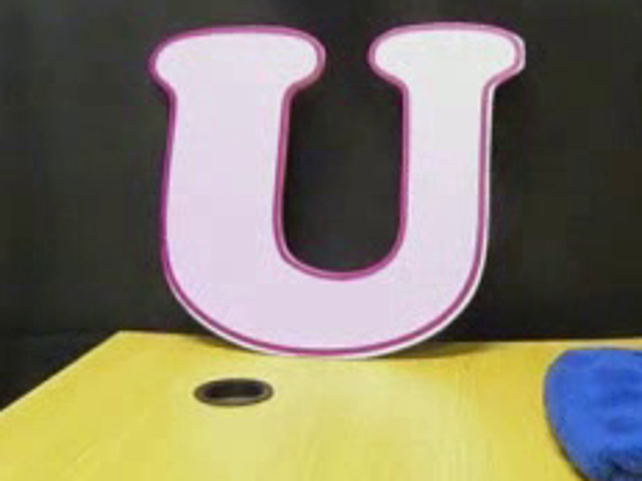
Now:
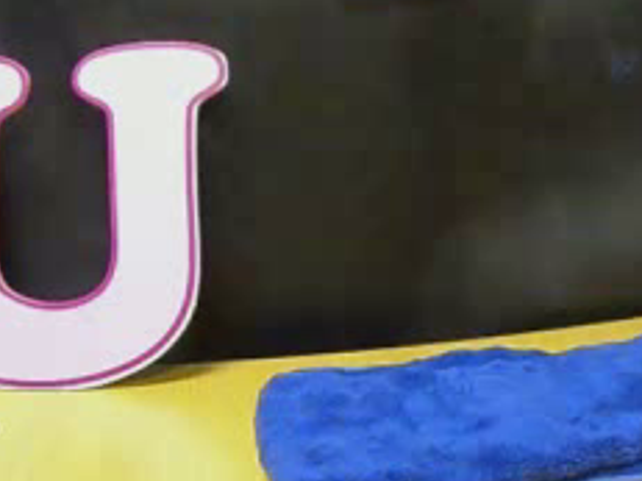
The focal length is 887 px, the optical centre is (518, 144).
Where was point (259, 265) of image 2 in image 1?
[552, 245]
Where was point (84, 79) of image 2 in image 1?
[381, 56]
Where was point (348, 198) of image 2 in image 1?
[636, 187]
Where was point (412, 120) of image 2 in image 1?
out of view
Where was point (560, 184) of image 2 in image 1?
out of view
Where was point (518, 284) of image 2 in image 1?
out of view
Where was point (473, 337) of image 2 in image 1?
out of view
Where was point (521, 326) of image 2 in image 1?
out of view
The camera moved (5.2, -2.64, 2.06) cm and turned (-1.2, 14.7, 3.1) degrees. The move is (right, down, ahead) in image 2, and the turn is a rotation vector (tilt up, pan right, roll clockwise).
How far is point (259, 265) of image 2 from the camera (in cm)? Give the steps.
Same point in image 1: (552, 245)
Lens distortion: too large to triangulate
Estimated depth: about 72.8 cm
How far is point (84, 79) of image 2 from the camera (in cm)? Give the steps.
Same point in image 1: (381, 56)
Lens distortion: too large to triangulate
Estimated depth: about 67.2 cm
